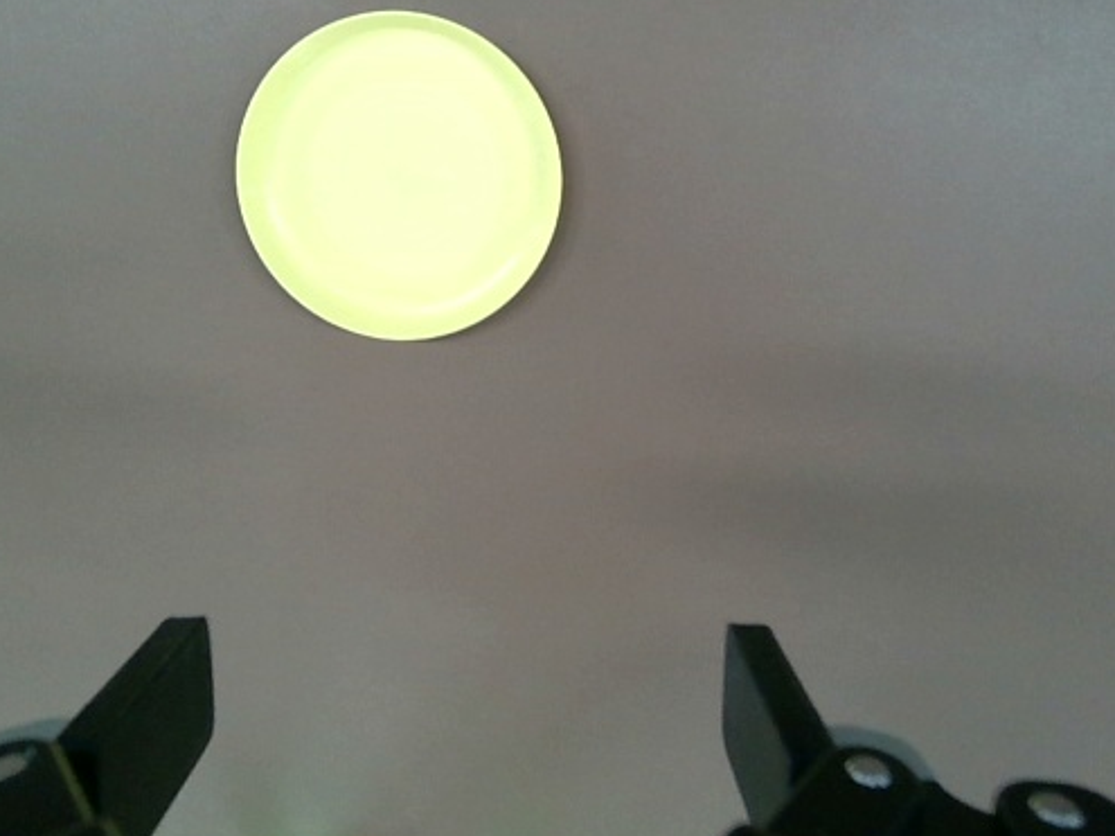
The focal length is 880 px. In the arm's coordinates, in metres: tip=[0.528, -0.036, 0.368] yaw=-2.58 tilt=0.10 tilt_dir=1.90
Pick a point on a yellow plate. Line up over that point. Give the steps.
Yellow plate: pixel (397, 174)
Spot straight below the gripper: (524, 296)
Gap right in the picture ≈ -0.073 m
Gap up in the picture ≈ 0.073 m
Picture right, in the arm's axes = (cos(yaw), sin(yaw)) = (cos(-2.58), sin(-2.58)) = (-0.846, -0.533)
Picture up, in the arm's axes = (-sin(yaw), cos(yaw)) = (0.533, -0.846)
Move = gap right × picture right + gap up × picture up = -0.073 × (-0.846, -0.533) + 0.073 × (0.533, -0.846) = (0.101, -0.023) m
New position = tip + move = (0.528, -0.036) + (0.101, -0.023) = (0.629, -0.059) m
Length of the move = √(0.101² + (-0.023)²) = 0.104 m
Lined up before moving (within 0.02 m)? 0.104 ≥ 0.02, so no
